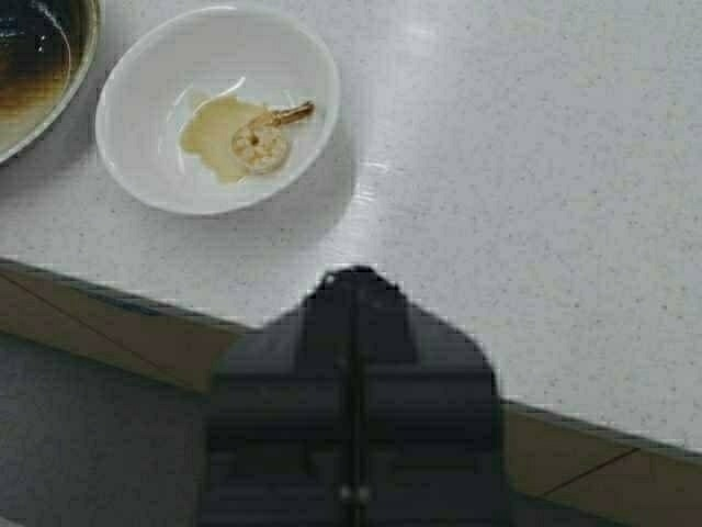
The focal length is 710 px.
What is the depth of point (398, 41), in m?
0.46
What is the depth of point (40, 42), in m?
0.48
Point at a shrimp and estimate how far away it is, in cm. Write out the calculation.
Location: (259, 143)
Endpoints: (242, 164), (302, 104)
Size in pixels = sqrt((302 - 242)**2 + (164 - 104)**2) = 85 px
Real size ~ 5.1 cm
Depth = focal length * real size / size in pixels = 710 * 5.1 / 85 = 42.6 cm
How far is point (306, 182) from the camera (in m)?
0.43
